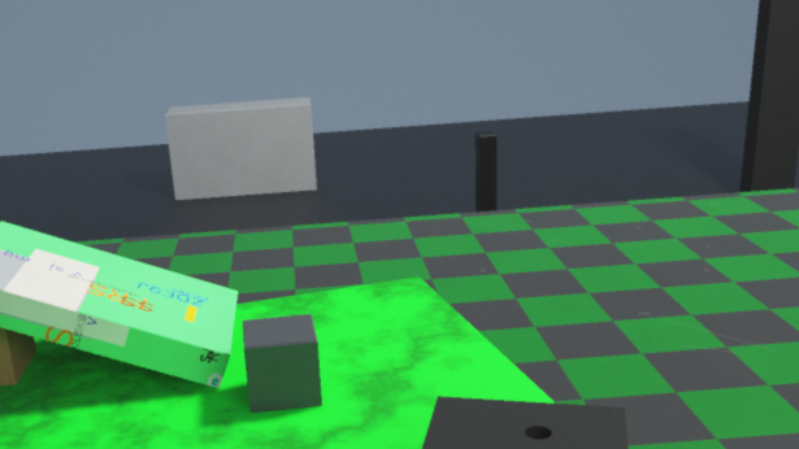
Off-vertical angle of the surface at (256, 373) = 0 deg
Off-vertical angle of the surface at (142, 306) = 68 deg
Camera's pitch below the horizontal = 17 deg
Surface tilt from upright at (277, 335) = 90 deg
